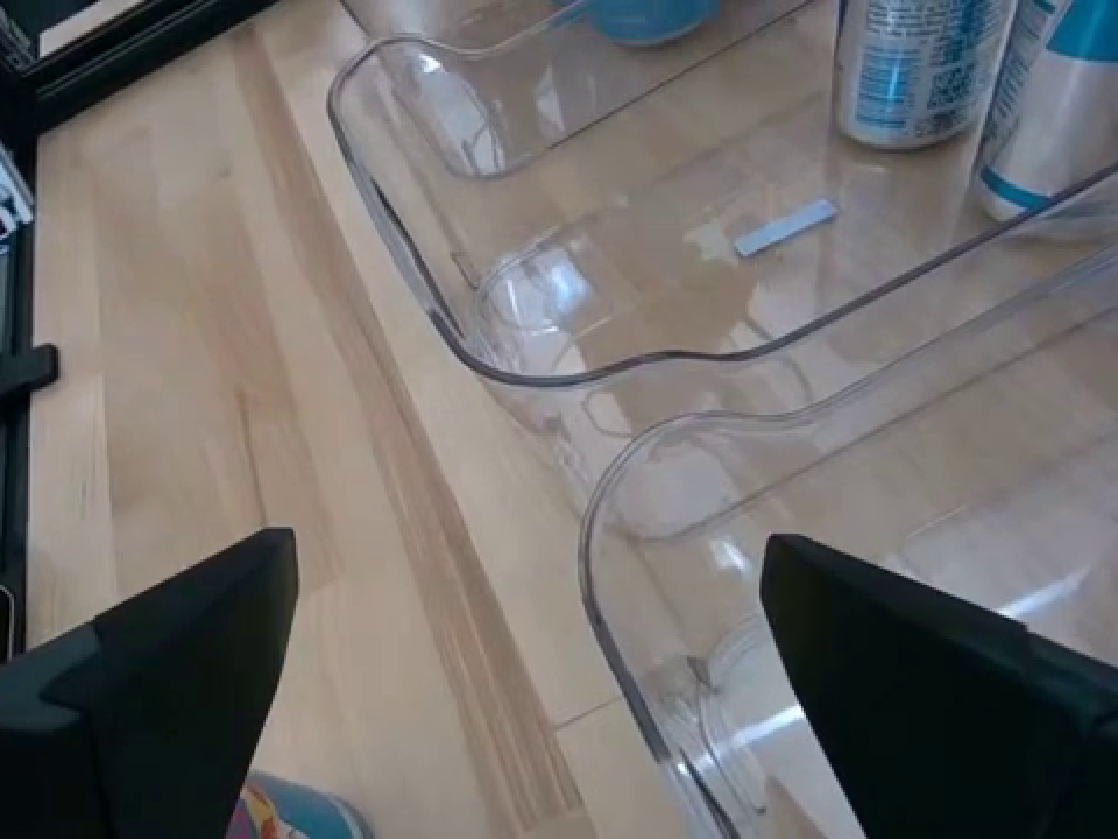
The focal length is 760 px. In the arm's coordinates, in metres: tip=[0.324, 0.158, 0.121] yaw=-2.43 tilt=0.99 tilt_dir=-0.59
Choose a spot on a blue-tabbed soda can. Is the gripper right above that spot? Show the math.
Blue-tabbed soda can: at (1098, 92)
Spot straight below the gripper: (680, 723)
Gap right in the image ≈ 0.143 m
Gap up in the image ≈ 0.142 m
Image right, in the arm's axes = (cos(yaw), sin(yaw)) = (cos(-2.43), sin(-2.43)) = (-0.757, -0.653)
Image up, in the arm's axes = (-sin(yaw), cos(yaw)) = (0.653, -0.757)
Move = gap right × image right + gap up × image up = 0.143 × (-0.757, -0.653) + 0.142 × (0.653, -0.757) = (-0.016, -0.201) m
Goal = tip + move = (0.324, 0.158) + (-0.016, -0.201) = (0.308, -0.043) m
Length of the move = √((-0.016)² + (-0.201)²) = 0.202 m
Lined up (within 0.02 m)? 0.202 ≥ 0.02, so no
